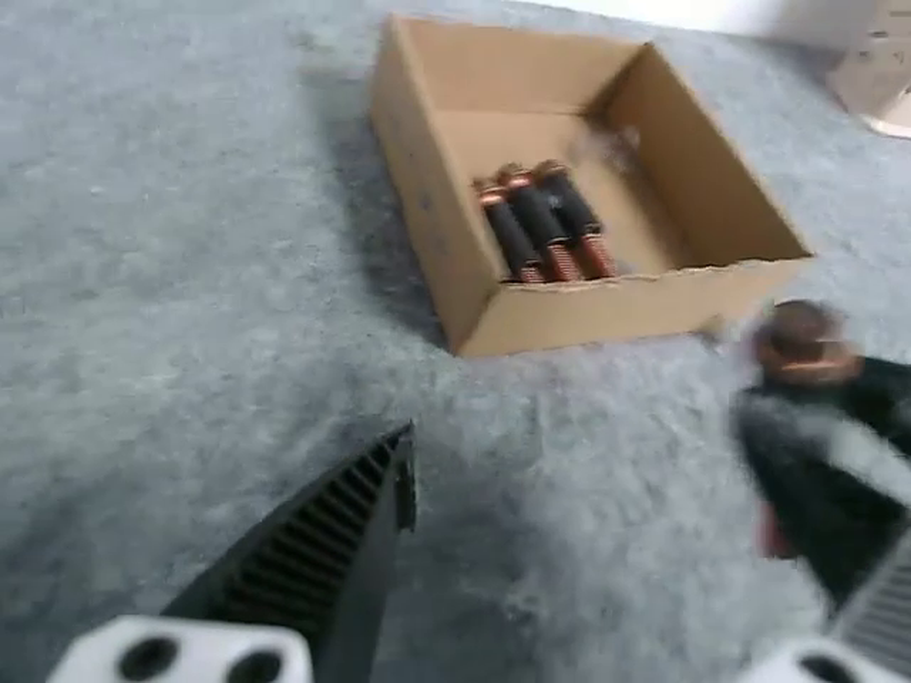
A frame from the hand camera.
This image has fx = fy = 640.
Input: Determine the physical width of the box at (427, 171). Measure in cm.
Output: around 15.7 centimeters
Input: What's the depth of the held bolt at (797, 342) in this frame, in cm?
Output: around 12.5 centimeters
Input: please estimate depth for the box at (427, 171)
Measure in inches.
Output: around 10.1 inches
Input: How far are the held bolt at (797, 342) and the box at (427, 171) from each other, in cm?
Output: around 16.8 centimeters
